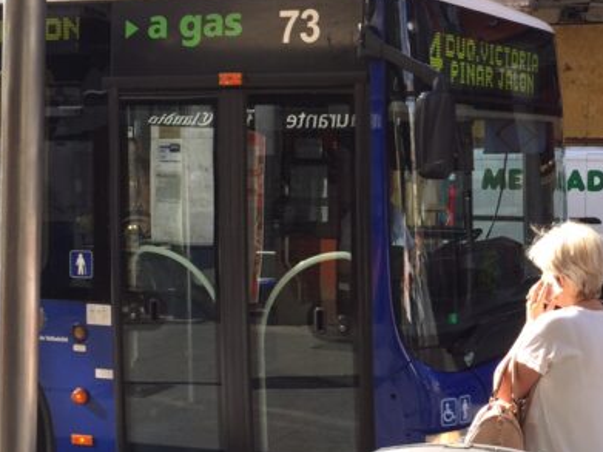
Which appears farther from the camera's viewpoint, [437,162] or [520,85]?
[520,85]

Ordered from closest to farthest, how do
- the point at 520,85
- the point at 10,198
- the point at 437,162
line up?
the point at 10,198 → the point at 437,162 → the point at 520,85

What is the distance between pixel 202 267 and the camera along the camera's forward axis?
6.91m

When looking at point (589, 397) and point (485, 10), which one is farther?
point (485, 10)

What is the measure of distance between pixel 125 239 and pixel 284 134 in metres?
1.06

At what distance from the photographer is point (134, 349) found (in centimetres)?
705

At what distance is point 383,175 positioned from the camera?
647 centimetres

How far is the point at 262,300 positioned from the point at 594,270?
9.35 ft

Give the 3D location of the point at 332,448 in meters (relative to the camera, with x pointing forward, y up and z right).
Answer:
(6.55, -1.12, 0.16)

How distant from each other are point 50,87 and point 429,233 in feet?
7.59

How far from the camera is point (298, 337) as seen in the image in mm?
6675

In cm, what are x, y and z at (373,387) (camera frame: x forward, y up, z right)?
(641, -80, 36)

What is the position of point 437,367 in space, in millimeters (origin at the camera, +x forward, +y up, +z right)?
(6501, -715, 682)

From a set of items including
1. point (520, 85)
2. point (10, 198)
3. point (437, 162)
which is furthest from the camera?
point (520, 85)

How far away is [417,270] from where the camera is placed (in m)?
6.55

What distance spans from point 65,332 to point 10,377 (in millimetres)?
3265

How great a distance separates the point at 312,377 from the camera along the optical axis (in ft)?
21.7

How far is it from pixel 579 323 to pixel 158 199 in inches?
135

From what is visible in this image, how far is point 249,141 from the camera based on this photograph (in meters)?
6.88

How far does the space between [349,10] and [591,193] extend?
10746 millimetres

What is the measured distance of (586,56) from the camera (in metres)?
17.7

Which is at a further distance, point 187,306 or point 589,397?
point 187,306

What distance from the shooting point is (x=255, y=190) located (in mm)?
6851
